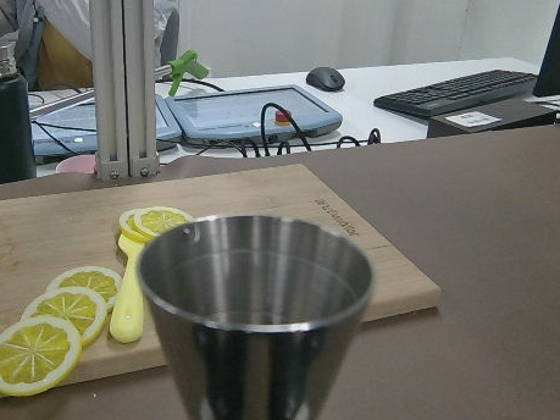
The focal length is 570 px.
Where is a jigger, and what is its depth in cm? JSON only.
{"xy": [259, 299], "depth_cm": 13.2}
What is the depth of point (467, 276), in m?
0.472
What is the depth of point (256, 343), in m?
0.096
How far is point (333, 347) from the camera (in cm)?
10.3
